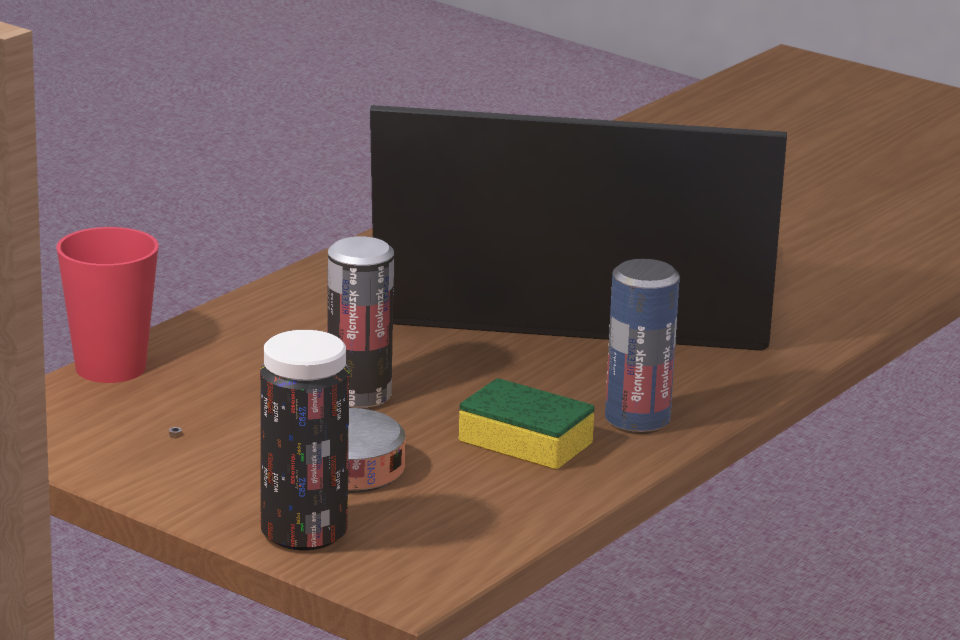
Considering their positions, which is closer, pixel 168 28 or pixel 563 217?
pixel 563 217

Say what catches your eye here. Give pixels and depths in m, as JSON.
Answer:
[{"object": "jar", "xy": [304, 439], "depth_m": 1.997}, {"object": "can", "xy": [641, 345], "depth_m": 2.199}]

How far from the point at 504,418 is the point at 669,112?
842 mm

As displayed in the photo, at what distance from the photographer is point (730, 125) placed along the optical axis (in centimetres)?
291.4

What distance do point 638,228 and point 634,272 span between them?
0.140 meters

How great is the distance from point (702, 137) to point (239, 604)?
1.211 metres

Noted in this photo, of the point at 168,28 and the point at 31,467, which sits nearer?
the point at 31,467

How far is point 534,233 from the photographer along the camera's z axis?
234.4cm

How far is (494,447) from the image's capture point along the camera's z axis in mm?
2194

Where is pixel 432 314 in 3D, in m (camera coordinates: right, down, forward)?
(-0.041, -0.005, 2.407)

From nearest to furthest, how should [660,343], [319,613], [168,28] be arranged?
[319,613] < [660,343] < [168,28]

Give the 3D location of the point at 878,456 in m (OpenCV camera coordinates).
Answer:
(0.528, 0.181, 3.686)

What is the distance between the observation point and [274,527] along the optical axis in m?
2.034

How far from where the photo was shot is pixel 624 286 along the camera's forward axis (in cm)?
218.6

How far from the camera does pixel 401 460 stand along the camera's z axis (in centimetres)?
214.3

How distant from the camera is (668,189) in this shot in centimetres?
230.3

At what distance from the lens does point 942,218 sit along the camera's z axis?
8.821 feet

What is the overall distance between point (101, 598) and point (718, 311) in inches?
45.94
